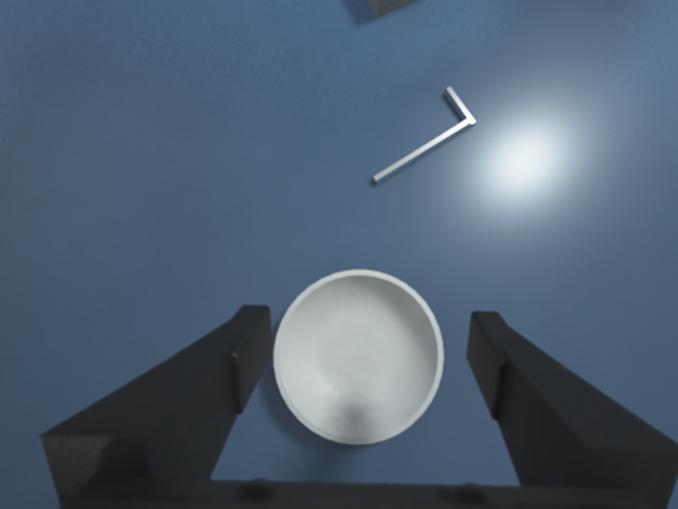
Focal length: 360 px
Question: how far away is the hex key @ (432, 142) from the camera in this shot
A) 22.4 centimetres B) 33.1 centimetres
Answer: A

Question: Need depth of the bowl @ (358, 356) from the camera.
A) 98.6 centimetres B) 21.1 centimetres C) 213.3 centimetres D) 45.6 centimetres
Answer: B

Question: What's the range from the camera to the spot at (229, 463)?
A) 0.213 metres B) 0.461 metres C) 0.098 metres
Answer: A

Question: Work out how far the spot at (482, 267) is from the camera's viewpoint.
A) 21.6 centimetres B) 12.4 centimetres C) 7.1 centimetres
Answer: A

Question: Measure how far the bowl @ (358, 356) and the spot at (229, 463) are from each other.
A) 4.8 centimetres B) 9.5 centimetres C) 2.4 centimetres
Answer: B

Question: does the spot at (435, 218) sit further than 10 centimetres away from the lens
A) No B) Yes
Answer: B

